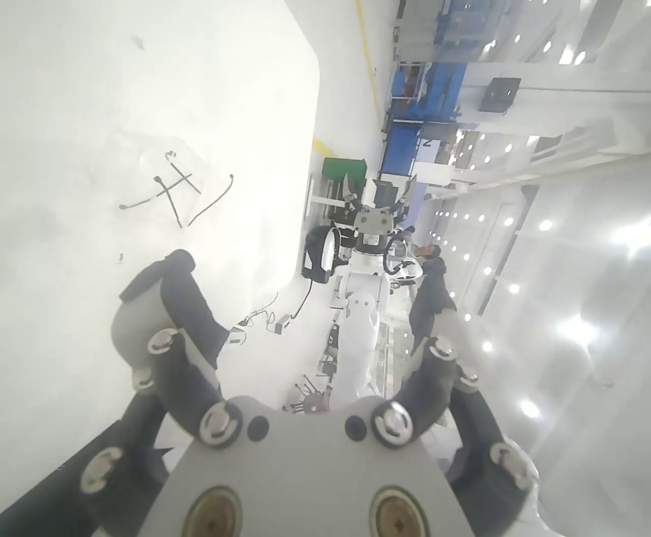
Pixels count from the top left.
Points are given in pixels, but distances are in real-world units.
[request] Report the point-to-point distance between the point at column 188, row 293 and the point at column 299, row 423. Reply in plain English.
[reply] Best guess: 7.5 cm.
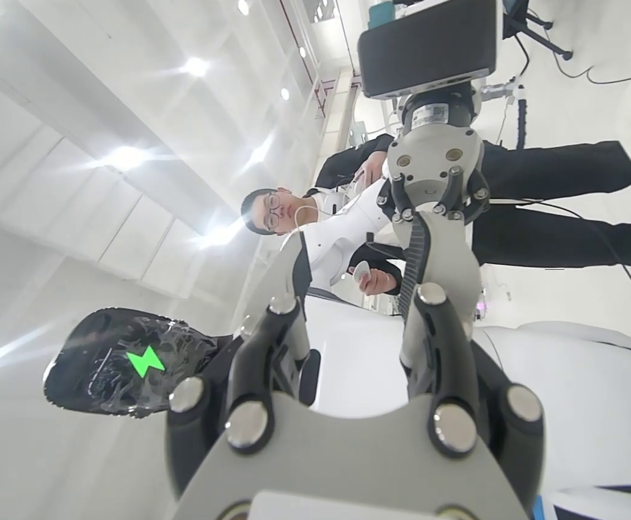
[request] Report the point-to-point distance between the point at column 452, row 395 and the point at column 142, row 187. Reply in plain English.
[reply] Best guess: 451.3 cm.
